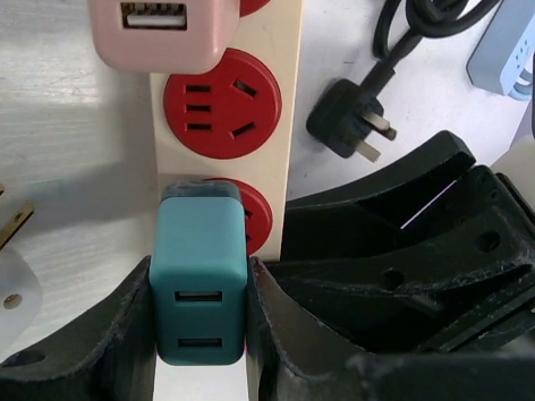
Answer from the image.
Estimate the distance from the camera to the teal USB plug at pixel (197, 269). Answer: around 11.7cm
What gripper opening do I need for the teal USB plug at pixel (197, 269)? Answer: around 2.6cm
Please estimate the real-world length of the teal USB plug at pixel (197, 269), taking its longest visible dimension. Answer: around 5.6cm
How far back from the lens is the black plug at pixel (349, 110)? Answer: around 22.9cm
What's the length of the vector from the teal USB plug at pixel (197, 269) to the black plug at pixel (349, 110)? Answer: around 14.6cm
